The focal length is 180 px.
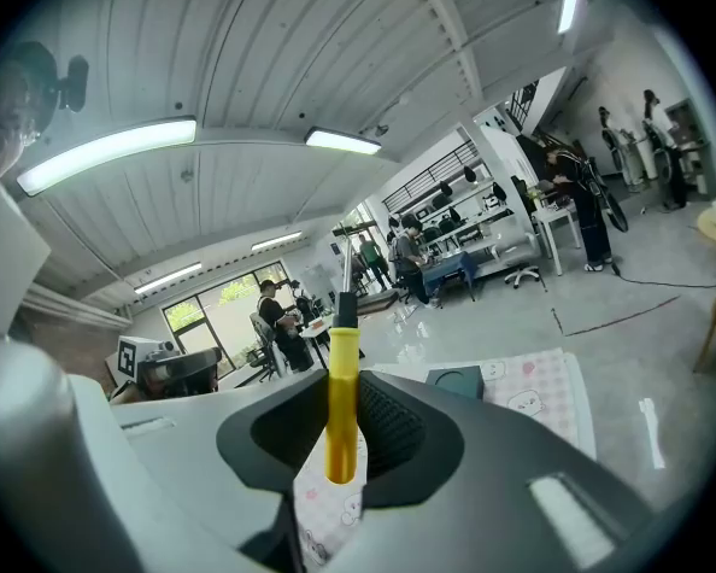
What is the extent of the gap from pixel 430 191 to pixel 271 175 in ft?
8.459

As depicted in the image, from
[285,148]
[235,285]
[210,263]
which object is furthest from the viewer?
[235,285]

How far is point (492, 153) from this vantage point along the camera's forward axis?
2183 mm

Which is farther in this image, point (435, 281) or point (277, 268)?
point (277, 268)

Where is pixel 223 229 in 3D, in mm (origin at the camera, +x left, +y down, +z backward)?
(2310, -983, -2613)

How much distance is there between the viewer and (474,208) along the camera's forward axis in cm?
617.8

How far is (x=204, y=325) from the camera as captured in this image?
381.1cm

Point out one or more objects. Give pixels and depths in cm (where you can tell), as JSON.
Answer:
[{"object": "container", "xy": [457, 381], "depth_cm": 41.5}, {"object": "screwdriver", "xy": [342, 396]}]

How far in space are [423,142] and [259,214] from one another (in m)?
3.303

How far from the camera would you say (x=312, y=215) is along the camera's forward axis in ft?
12.963

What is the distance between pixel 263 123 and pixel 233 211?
60.75 inches

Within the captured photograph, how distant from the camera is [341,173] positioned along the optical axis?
2980 millimetres

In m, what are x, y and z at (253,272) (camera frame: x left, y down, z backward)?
(2.996, -0.415, -4.774)

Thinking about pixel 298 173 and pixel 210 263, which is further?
pixel 210 263

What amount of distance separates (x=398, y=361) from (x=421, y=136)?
381.6cm

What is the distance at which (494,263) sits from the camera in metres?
2.737

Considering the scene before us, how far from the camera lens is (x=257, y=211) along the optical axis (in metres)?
2.756

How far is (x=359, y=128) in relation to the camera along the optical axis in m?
2.019
